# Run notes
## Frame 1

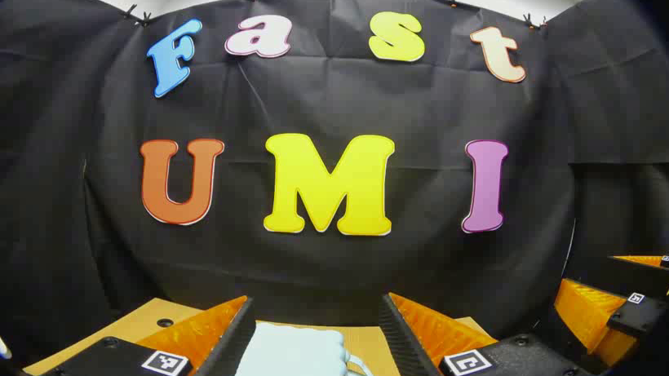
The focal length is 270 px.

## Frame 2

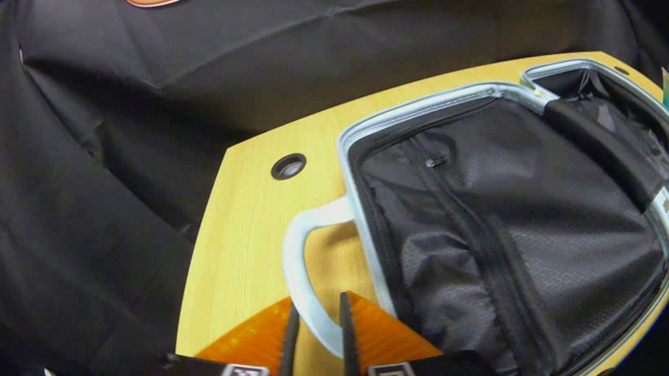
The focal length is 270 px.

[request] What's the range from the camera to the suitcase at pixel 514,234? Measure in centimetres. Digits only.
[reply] 14.9
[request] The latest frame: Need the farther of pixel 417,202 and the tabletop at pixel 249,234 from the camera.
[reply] tabletop at pixel 249,234
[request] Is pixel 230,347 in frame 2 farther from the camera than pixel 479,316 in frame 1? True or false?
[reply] false
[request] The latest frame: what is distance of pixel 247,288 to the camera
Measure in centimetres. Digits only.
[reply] 20.9
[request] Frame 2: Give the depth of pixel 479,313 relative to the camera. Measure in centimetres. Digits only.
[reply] 12.3
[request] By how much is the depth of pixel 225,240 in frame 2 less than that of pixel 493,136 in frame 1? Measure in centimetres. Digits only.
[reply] 43.5
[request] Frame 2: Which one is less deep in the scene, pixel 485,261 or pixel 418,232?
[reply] pixel 485,261
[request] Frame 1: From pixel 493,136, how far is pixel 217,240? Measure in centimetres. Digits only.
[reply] 91.9
